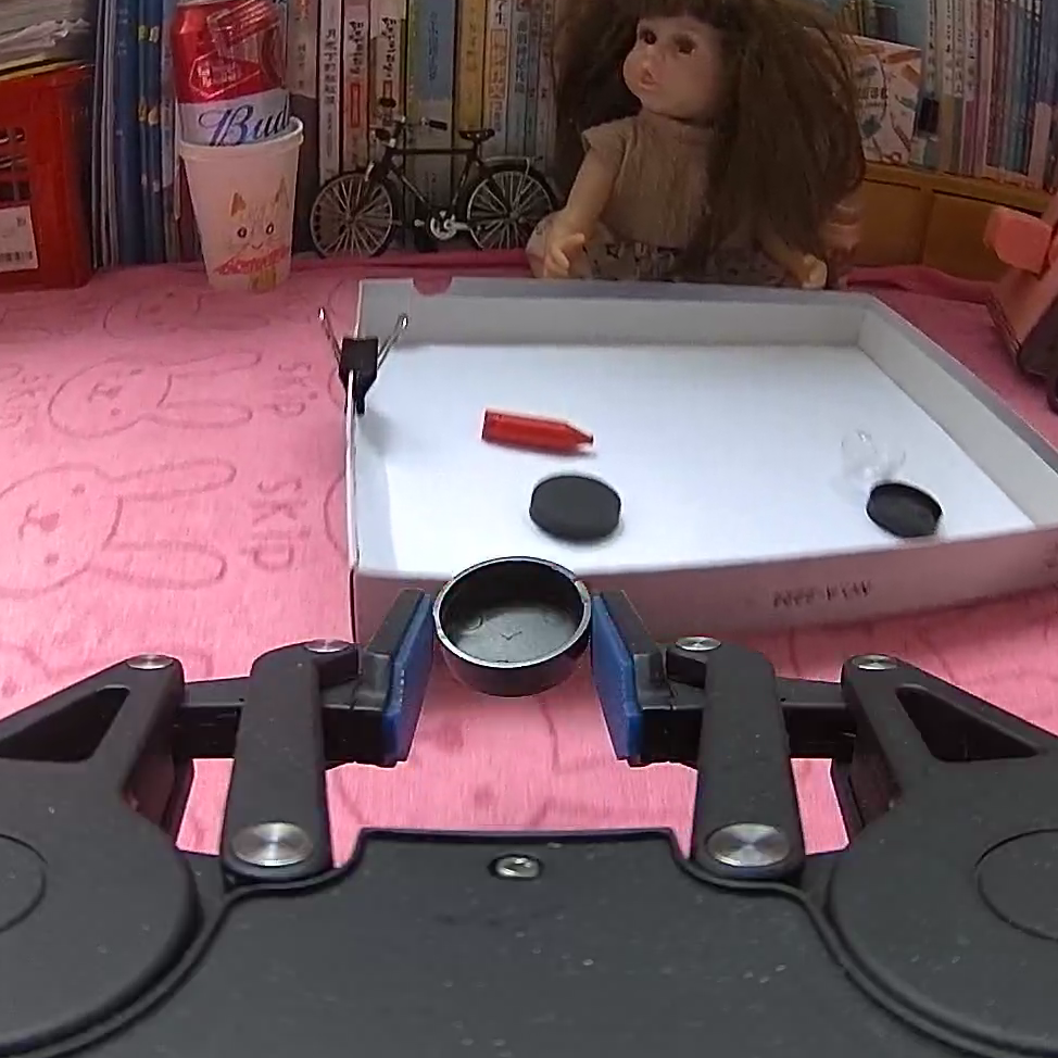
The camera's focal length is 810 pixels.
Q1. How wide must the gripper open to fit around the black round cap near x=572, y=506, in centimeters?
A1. 3.4 cm

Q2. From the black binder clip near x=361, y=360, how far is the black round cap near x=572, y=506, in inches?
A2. That's roughly 4.2 in.

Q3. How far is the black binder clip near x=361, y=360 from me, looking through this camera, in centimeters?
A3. Close to 32.7 cm.

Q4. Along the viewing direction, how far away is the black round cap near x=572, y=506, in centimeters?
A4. Roughly 29.7 cm.

